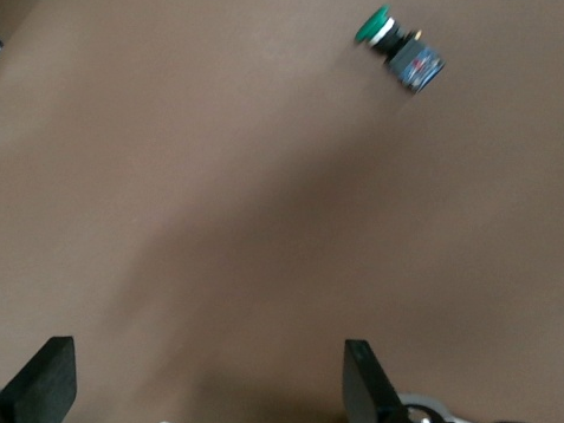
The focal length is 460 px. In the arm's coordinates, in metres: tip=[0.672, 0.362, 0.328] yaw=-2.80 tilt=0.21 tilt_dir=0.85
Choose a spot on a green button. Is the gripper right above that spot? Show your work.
Green button: at (402, 46)
Where the gripper would land: (288, 174)
Gap right in the image ≈ 0.104 m
Gap up in the image ≈ 0.126 m
Image right, in the arm's axes = (cos(yaw), sin(yaw)) = (cos(-2.80), sin(-2.80)) = (-0.942, -0.335)
Image up, in the arm's axes = (-sin(yaw), cos(yaw)) = (0.335, -0.942)
Move = gap right × image right + gap up × image up = 0.104 × (-0.942, -0.335) + 0.126 × (0.335, -0.942) = (-0.056, -0.154) m
New position = tip + move = (0.672, 0.362) + (-0.056, -0.154) = (0.616, 0.208) m
Distance to move = √((-0.056)² + (-0.154)²) = 0.164 m
Lined up (within 0.02 m)? 0.164 ≥ 0.02, so no
